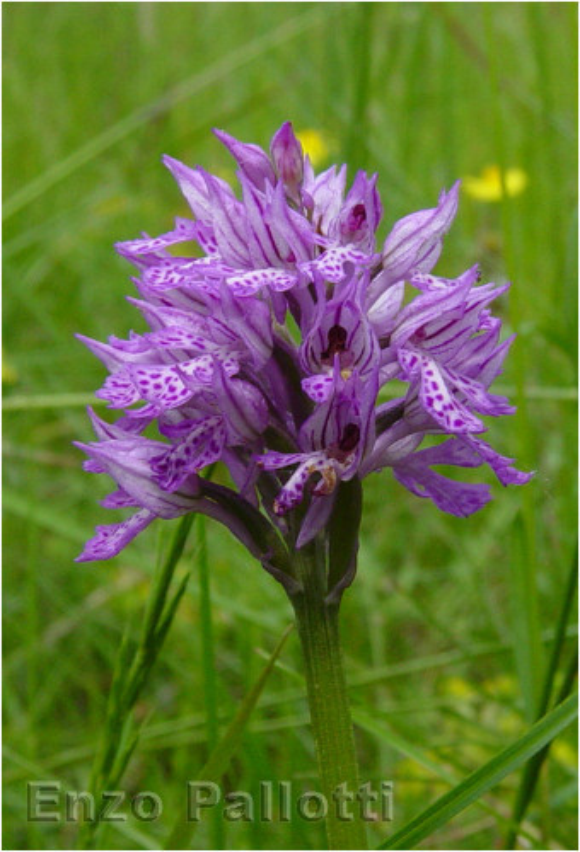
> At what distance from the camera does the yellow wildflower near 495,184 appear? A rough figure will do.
The yellow wildflower near 495,184 sits about 37 cm away.
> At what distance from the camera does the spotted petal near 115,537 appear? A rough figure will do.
The spotted petal near 115,537 sits about 17 cm away.
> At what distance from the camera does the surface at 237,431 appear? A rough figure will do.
The surface at 237,431 sits about 16 cm away.
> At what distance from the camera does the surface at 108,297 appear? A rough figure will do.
The surface at 108,297 sits about 39 cm away.
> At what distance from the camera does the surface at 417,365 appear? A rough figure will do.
The surface at 417,365 sits about 16 cm away.
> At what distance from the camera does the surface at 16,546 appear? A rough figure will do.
The surface at 16,546 sits about 31 cm away.
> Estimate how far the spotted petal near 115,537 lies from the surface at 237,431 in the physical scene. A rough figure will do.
They're about 2 cm apart.
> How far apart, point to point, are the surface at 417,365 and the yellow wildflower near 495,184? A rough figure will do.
I'd say 21 cm.
